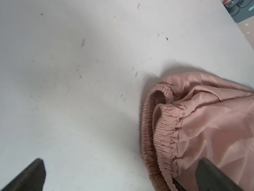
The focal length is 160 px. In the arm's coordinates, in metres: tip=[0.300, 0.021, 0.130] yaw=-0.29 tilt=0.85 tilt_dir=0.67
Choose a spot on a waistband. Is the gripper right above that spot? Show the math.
Waistband: pixel (161, 133)
Going straight down, the gripper lands at: (64, 137)
Offset right in the image ~ 0.124 m
Offset up in the image ~ 0.000 m
Image right, in the arm's axes = (cos(yaw), sin(yaw)) = (cos(-0.29), sin(-0.29)) = (0.958, -0.286)
Image up, in the arm's axes = (-sin(yaw), cos(yaw)) = (0.286, 0.958)
Move = offset right * image right + offset up * image up = 0.124 * (0.958, -0.286) + 0.000 * (0.286, 0.958) = (0.119, -0.035) m
Target = tip + move = (0.300, 0.021) + (0.119, -0.035) = (0.419, -0.014) m
Distance to move = sqrt(0.119**2 + (-0.035)**2) = 0.124 m
Lined up (within 0.02 m)? 0.124 >= 0.02, so no
